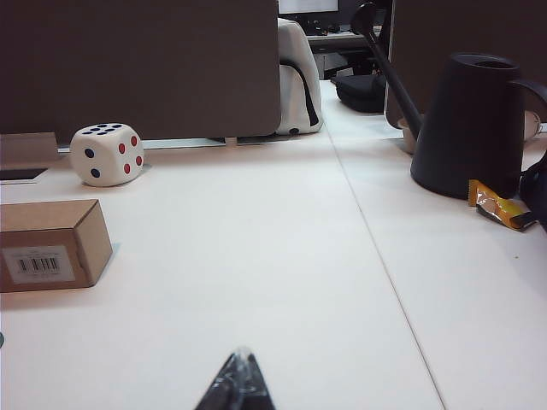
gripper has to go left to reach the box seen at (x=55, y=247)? Yes.
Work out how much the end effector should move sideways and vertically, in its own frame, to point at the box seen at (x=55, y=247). Left 20.4 cm / down 14.4 cm.
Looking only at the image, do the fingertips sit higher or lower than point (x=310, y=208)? Lower.
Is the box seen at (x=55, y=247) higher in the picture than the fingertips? Yes.
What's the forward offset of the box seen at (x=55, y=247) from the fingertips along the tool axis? 22.4 cm.
